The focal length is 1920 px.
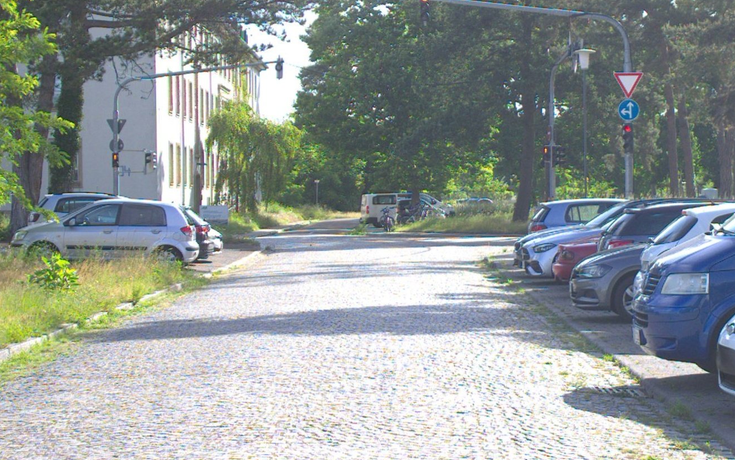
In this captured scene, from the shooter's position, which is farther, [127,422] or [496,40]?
[496,40]

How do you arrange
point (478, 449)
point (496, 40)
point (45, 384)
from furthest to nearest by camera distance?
1. point (496, 40)
2. point (45, 384)
3. point (478, 449)

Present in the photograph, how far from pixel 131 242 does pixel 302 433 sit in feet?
87.0

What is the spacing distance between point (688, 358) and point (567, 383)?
51.2 inches

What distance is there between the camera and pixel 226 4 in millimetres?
55814

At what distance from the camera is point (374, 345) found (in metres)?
19.4

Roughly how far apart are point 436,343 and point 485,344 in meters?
0.53

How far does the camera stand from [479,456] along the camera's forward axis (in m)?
11.7

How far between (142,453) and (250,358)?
21.1 ft

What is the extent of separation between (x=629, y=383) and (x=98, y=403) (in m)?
4.82

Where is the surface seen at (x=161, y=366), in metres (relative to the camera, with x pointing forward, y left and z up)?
(17.74, 1.90, -1.25)

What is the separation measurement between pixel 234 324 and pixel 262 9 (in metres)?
34.9

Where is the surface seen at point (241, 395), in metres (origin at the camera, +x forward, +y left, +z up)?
(14.96, 0.98, -1.28)

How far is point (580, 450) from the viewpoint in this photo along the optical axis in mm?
12083

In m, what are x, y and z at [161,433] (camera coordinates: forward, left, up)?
(12.55, 1.34, -1.32)

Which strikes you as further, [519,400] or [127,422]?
[519,400]

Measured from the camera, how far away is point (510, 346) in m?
19.9

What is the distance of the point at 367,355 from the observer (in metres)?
18.7

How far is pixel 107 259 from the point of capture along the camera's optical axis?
31130 millimetres

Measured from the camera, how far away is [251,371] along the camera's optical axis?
16.8 meters

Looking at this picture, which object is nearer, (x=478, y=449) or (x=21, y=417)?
(x=478, y=449)

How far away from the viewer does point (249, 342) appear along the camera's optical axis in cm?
2025

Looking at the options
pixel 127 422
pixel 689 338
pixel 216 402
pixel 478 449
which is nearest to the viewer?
pixel 478 449
